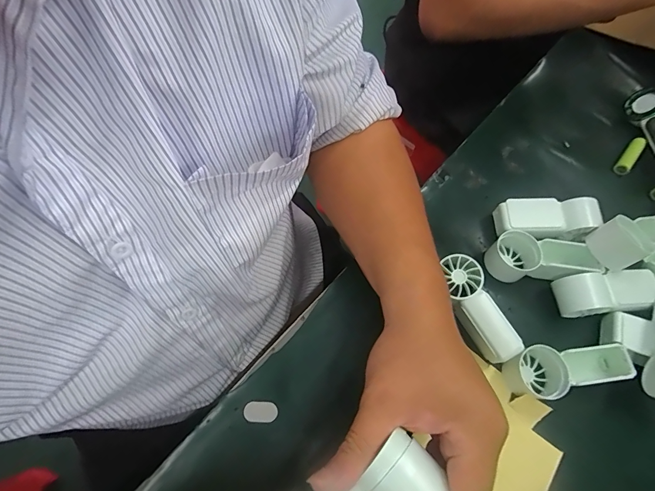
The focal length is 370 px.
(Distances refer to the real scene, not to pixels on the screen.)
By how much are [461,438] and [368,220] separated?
15.4 centimetres

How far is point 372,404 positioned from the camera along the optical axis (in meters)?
0.206

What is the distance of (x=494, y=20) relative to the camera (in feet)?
1.259

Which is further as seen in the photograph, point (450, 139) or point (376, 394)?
point (450, 139)

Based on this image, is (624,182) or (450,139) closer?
(624,182)

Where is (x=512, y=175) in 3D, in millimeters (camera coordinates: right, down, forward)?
(200, -76, 396)

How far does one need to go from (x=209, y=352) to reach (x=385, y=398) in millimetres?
169

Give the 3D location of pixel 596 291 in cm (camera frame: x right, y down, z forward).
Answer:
(22.6, 3.8, 30.5)

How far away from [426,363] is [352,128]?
7.44 inches

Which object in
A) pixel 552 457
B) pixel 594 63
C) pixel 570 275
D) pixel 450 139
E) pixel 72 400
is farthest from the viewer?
pixel 450 139

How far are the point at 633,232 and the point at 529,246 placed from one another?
3.46 inches

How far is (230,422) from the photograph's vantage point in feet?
0.945

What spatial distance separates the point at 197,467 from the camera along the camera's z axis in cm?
27.9

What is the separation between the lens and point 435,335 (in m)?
0.222

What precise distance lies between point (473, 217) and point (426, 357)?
211mm

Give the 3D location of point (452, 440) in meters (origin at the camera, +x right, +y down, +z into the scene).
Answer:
(0.064, 0.099, 0.187)

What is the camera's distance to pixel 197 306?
0.907 feet

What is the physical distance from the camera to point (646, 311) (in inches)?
12.33

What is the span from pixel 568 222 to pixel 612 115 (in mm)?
201

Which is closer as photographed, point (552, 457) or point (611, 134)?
point (552, 457)

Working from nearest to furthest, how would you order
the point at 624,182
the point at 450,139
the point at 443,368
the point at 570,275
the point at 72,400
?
the point at 443,368 → the point at 72,400 → the point at 570,275 → the point at 624,182 → the point at 450,139

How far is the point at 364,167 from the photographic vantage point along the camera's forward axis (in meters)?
0.290

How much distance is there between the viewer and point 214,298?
28.0cm
